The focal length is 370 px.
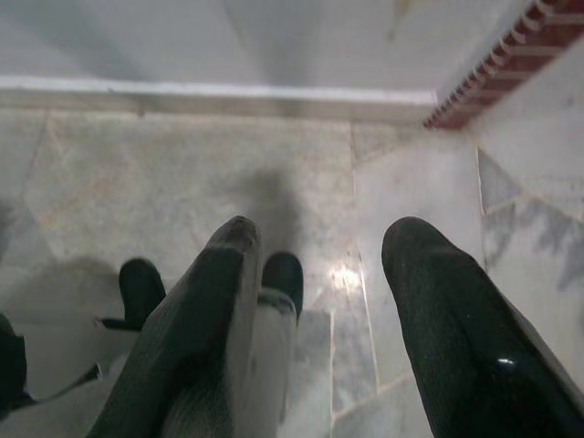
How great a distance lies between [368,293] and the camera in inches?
24.75

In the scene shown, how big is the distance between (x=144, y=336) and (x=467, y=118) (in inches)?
25.29

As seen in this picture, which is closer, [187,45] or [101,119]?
[187,45]

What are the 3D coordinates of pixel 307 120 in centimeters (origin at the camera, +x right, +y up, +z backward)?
(3.0, 16.9, -66.2)

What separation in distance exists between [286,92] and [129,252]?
387 millimetres

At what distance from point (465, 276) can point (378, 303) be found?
23.00 inches

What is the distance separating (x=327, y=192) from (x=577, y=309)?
0.464 m

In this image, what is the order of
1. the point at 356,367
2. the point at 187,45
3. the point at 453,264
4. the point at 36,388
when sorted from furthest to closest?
the point at 356,367
the point at 187,45
the point at 36,388
the point at 453,264

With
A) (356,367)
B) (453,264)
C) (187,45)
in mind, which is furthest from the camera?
(356,367)

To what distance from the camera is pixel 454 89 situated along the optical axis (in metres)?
0.527

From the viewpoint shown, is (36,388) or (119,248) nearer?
(36,388)

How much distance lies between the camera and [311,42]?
1.469ft

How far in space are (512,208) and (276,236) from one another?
0.409 meters

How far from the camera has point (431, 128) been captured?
25.33 inches

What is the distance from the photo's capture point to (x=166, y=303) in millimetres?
65

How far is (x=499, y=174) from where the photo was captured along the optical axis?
2.097 ft

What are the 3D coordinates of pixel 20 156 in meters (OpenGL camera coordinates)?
(-0.501, 0.109, -0.683)

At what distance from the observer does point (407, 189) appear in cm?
64.6

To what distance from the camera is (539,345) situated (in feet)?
0.198

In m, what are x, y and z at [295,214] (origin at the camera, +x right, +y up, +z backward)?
(0.007, 0.001, -0.649)

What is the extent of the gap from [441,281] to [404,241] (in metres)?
0.021

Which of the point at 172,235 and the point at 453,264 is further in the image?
the point at 172,235

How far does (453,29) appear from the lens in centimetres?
40.6
